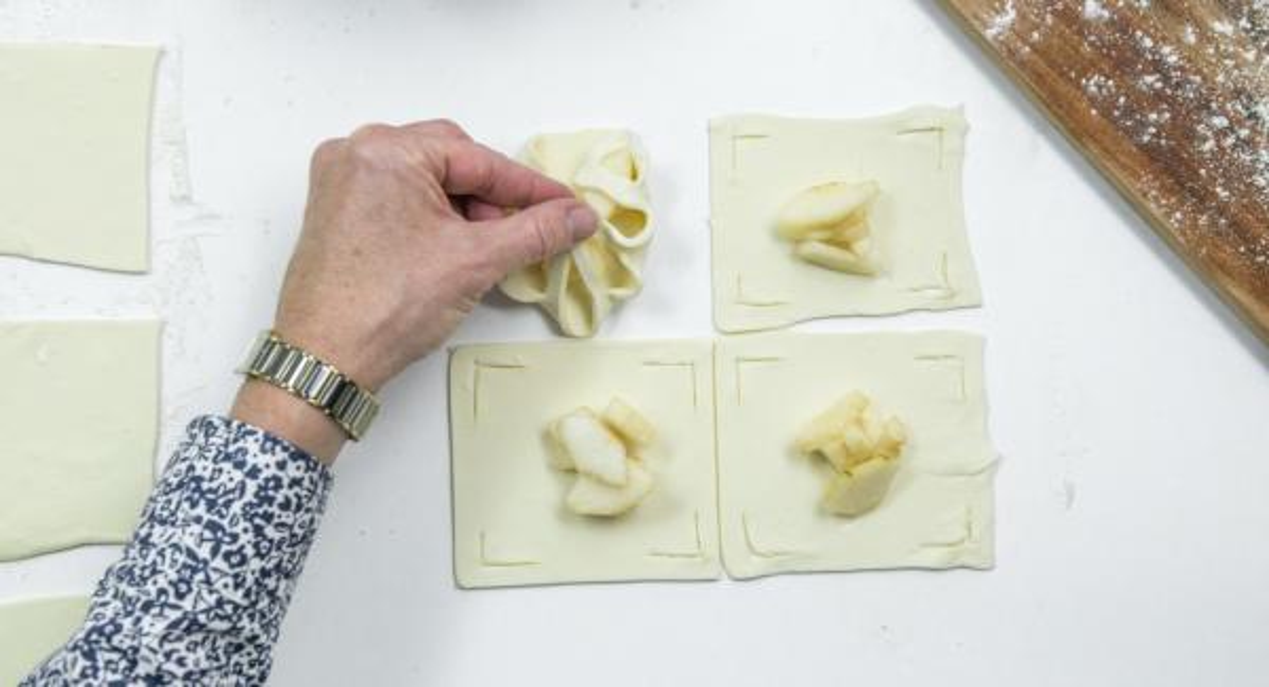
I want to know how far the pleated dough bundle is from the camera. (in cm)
roughly 72.9 cm
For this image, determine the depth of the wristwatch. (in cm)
roughly 65.4 cm
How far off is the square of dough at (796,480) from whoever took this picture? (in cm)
roughly 74.7 cm
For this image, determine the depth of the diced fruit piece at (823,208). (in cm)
roughly 72.6 cm
